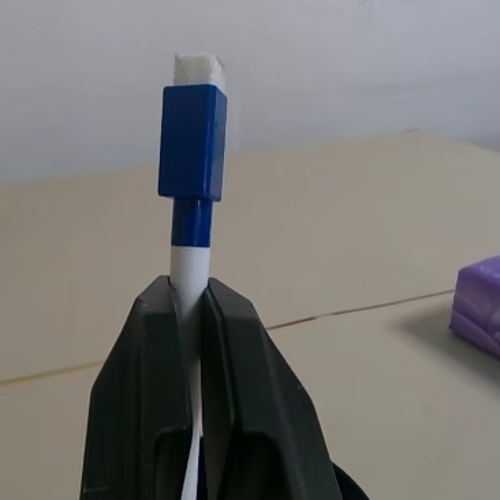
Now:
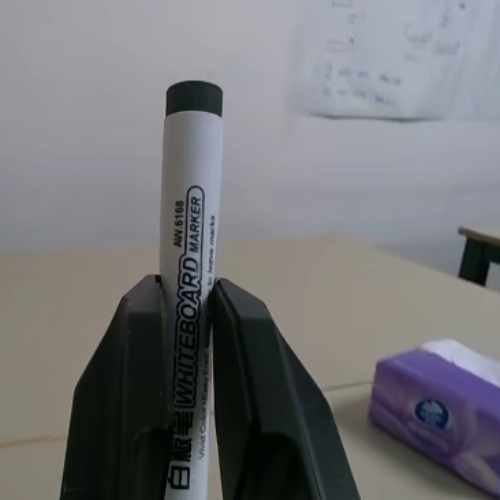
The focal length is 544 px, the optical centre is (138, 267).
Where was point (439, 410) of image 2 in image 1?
out of view
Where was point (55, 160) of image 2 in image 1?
[111, 80]
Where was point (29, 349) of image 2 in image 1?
[96, 275]
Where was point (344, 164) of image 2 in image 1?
[430, 50]
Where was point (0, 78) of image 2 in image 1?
out of view
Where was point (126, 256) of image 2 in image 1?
hidden
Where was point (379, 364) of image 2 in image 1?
[461, 272]
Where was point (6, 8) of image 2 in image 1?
out of view
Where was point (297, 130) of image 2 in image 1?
[373, 17]
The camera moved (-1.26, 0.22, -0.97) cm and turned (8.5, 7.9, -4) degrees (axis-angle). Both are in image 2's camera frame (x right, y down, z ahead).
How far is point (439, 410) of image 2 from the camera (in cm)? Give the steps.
In image 1: out of view, so can't triangulate
Depth by eye ≈ 40.0 cm
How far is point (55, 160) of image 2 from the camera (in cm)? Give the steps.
In image 1: (111, 80)
Lens distortion: small
Corrected for the turn = (111, 80) rotated by (-8.5, -7.9, 4) degrees = (47, 161)
Parallax in x = 47 - 55 = -8 px, too small to triangulate
Depth by eye ≈ 108.8 cm
